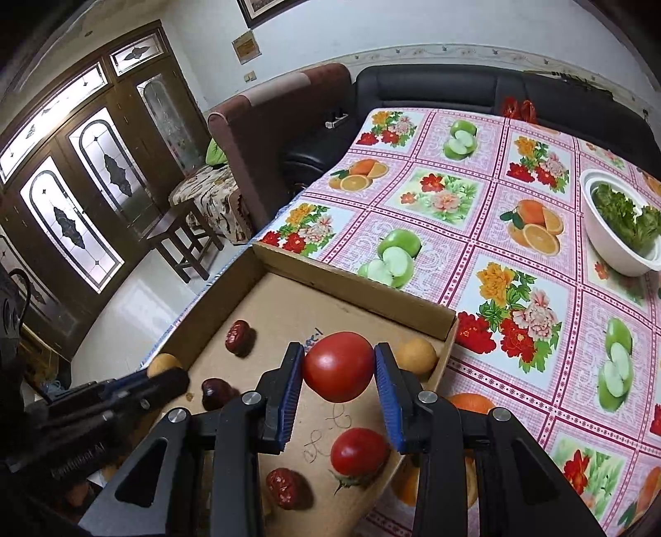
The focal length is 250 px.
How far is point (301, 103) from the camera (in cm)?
111.6
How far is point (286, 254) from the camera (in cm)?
22.0
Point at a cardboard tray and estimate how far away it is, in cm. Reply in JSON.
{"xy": [290, 297], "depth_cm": 23.7}
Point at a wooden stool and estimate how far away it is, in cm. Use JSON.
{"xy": [173, 220], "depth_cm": 136.1}
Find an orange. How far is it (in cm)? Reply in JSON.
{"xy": [538, 237], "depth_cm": 20.3}
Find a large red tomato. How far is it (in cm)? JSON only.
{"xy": [338, 368], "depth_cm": 10.5}
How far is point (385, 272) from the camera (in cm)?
23.3
